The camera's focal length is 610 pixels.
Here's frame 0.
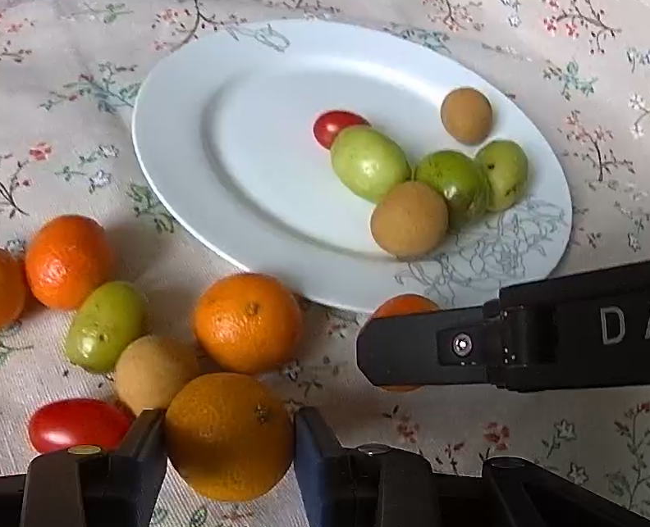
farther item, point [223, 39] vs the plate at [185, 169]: Point [223, 39]
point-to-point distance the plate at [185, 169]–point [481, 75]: 21.5 cm
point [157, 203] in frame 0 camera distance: 23.7 cm
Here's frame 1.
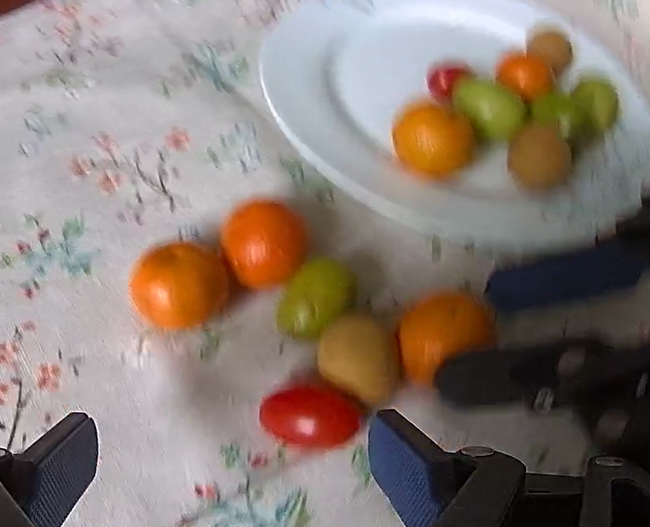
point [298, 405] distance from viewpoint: 18.1 cm
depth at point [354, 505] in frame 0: 10.2 cm
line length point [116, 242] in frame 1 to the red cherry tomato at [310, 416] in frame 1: 10.6 cm
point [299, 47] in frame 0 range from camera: 32.0 cm
